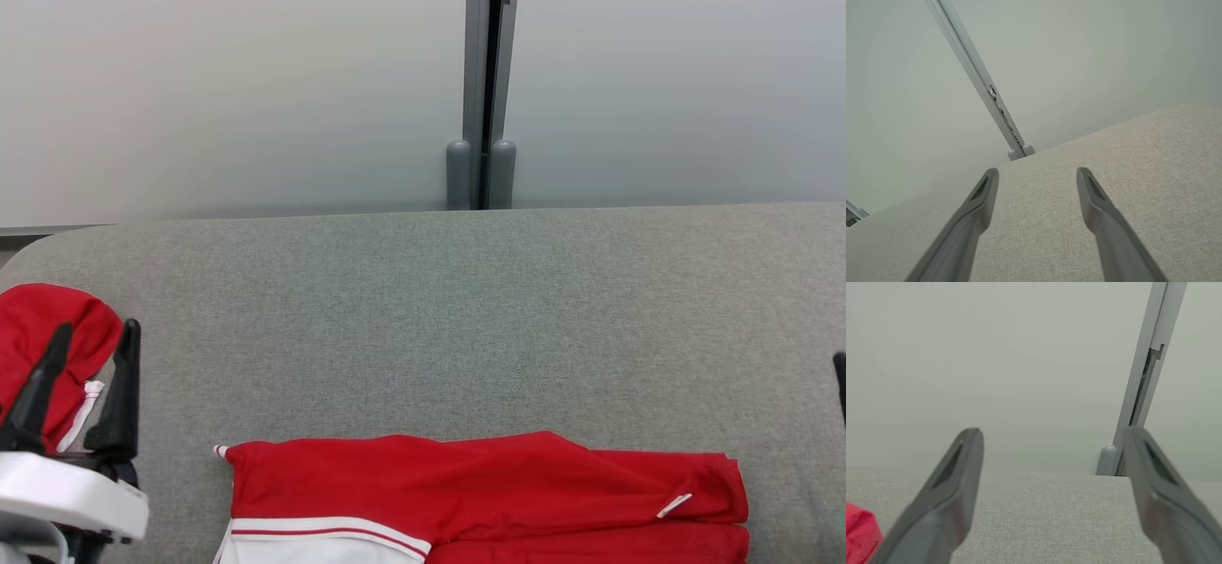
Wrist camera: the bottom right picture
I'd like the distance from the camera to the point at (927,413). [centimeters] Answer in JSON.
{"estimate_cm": 79}
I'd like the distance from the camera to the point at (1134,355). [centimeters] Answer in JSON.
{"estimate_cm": 74}
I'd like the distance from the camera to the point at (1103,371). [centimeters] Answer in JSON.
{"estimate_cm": 76}
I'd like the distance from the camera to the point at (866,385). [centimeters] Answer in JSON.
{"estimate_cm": 76}
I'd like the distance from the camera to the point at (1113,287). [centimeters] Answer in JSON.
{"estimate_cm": 67}
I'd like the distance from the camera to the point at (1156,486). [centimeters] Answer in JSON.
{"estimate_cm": 8}
